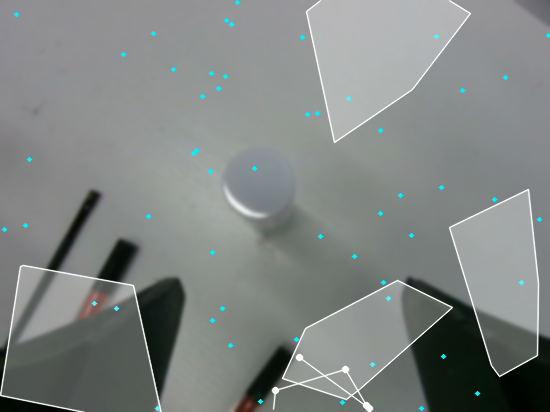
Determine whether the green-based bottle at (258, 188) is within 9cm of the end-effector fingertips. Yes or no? yes
